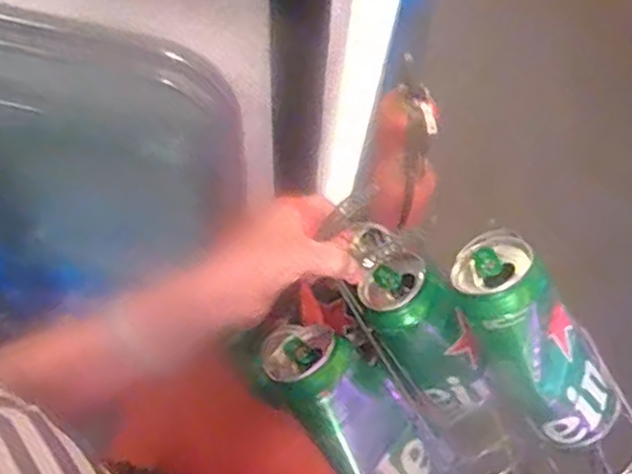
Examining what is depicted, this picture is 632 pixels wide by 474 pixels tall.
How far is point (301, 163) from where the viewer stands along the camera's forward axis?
90.4cm

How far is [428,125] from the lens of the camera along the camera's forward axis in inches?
59.07

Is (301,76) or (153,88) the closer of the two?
(301,76)

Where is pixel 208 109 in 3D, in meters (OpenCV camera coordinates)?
(-0.157, -0.187, 0.918)

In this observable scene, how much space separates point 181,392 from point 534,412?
304 mm

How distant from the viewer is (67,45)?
81.0 cm

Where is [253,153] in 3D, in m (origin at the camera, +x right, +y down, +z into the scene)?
(-0.098, -0.131, 0.980)

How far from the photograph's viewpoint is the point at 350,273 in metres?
0.457

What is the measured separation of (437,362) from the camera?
19.81 inches

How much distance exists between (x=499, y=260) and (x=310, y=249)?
5.19 inches

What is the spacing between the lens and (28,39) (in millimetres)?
822

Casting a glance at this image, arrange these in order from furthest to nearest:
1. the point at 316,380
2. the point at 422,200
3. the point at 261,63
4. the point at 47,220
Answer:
the point at 422,200
the point at 47,220
the point at 261,63
the point at 316,380

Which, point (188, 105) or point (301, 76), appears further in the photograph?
point (188, 105)

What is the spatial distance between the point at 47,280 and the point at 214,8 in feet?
1.978

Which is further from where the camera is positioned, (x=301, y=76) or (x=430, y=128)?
(x=430, y=128)

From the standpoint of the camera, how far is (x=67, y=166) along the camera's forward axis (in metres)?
1.002

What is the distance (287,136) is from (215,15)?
0.180 meters

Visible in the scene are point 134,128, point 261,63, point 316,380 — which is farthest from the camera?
point 134,128

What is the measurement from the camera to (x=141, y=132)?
94.4cm

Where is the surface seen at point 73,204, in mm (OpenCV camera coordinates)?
(-403, -53, 1048)

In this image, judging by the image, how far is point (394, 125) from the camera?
1.478 metres

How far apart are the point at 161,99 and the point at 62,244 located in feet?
1.161
